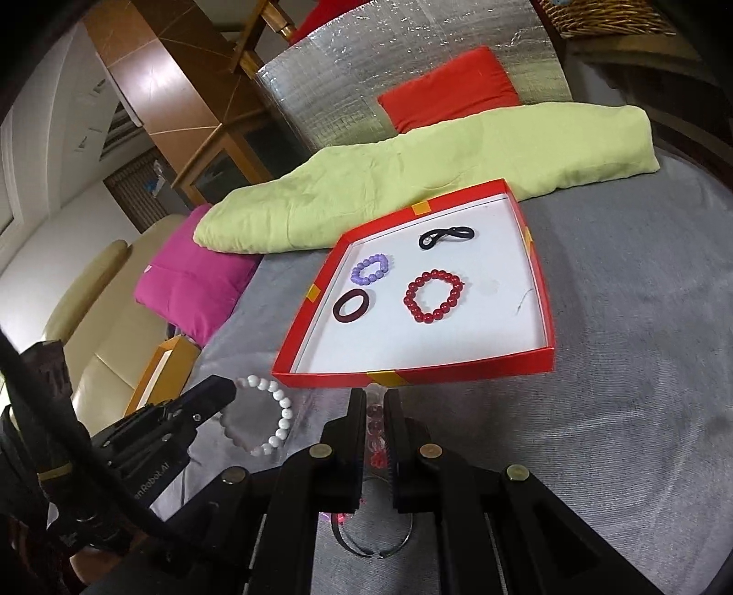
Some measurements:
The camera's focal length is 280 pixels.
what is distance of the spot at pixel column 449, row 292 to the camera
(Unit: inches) 10.4 in.
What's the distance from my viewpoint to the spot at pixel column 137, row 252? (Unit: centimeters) 76.7 cm.
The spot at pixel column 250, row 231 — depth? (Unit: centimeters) 48.6 cm.
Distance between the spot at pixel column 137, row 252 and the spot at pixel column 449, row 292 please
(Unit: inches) 43.6 in.
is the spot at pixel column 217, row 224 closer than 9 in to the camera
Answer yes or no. No.
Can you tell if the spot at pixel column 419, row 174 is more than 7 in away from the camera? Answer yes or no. Yes.
